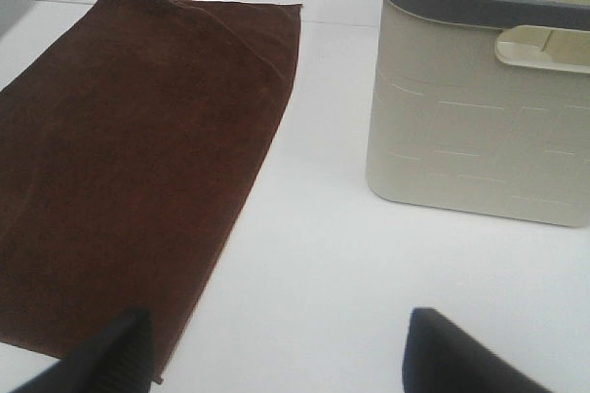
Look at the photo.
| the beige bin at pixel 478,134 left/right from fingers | 15.9 centimeters to the right |
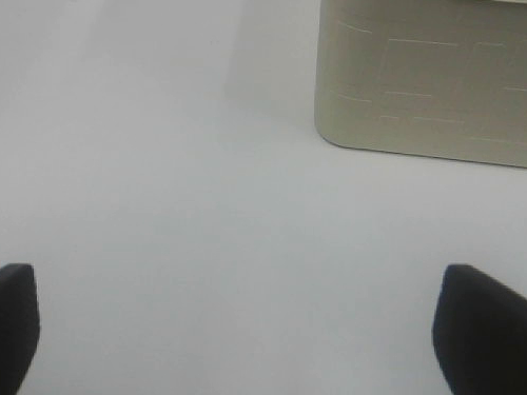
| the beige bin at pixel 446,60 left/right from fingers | 15.1 centimeters to the right |
